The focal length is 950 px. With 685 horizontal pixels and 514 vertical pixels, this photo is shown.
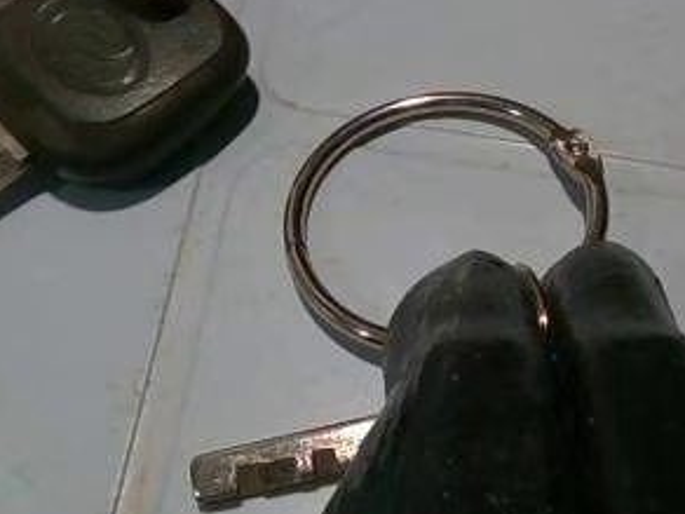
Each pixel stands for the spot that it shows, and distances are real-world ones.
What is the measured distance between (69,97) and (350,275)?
0.045 meters

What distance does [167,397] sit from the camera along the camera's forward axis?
0.379 ft

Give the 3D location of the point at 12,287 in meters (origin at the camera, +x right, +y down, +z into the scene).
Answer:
(-0.042, 0.004, 0.126)

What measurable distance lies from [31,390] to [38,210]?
0.088 ft

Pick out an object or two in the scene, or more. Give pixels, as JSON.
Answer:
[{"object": "key ring", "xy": [437, 205]}]

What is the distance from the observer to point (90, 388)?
0.117 metres

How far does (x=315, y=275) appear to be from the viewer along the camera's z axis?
0.120 metres

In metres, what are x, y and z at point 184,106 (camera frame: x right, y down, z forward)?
(-0.021, -0.020, 0.129)

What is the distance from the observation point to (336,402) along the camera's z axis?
112mm

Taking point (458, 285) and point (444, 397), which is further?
point (458, 285)

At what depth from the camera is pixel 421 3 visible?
0.146m

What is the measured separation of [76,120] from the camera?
0.128 m

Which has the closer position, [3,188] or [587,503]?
[587,503]

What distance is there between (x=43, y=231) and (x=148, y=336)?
2.3cm

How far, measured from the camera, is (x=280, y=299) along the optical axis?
0.396 feet

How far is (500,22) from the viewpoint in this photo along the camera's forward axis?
5.61 inches

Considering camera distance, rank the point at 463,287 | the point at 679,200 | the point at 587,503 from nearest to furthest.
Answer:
the point at 587,503 < the point at 463,287 < the point at 679,200

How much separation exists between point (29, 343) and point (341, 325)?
39 millimetres
